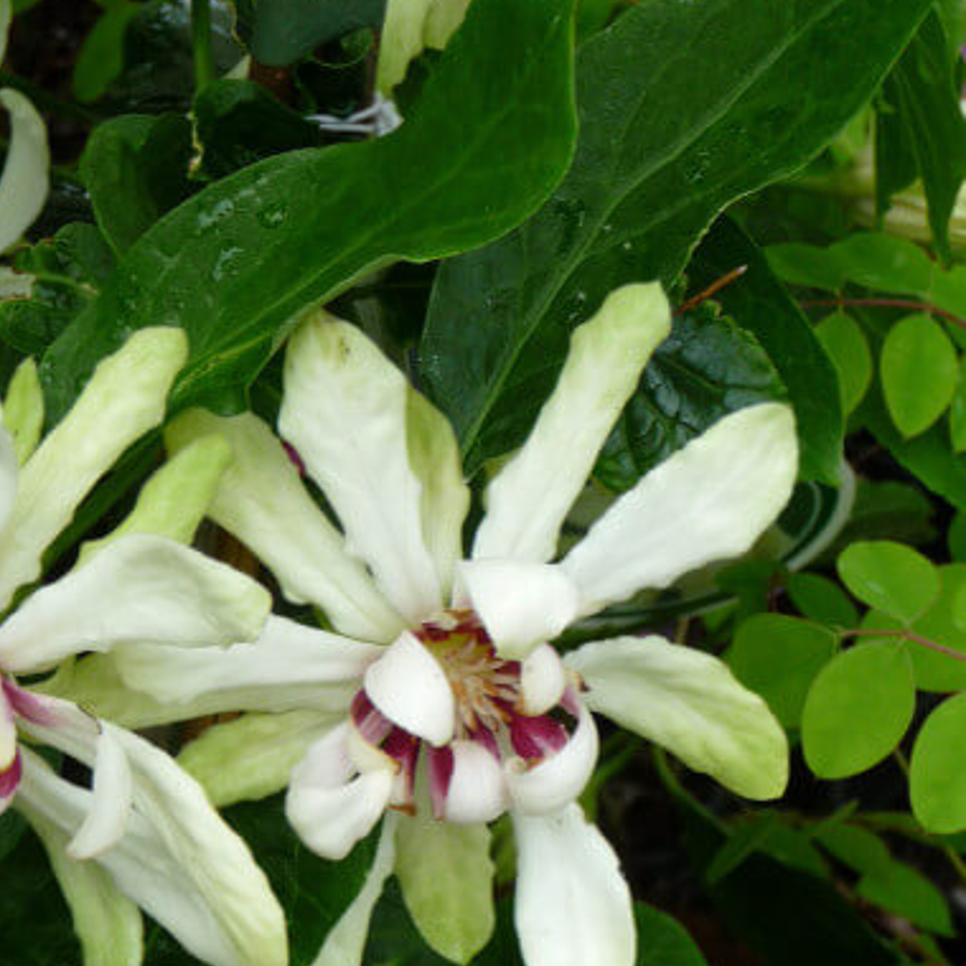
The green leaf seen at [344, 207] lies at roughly 0.318 metres from the camera.
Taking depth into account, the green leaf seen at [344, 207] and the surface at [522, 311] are 0.042 metres apart.
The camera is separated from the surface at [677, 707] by 0.352 metres.
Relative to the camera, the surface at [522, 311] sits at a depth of 0.353 metres.
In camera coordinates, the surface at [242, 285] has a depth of 0.321 metres.
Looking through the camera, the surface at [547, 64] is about 0.306 metres away.
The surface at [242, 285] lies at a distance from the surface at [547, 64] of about 0.041 metres.
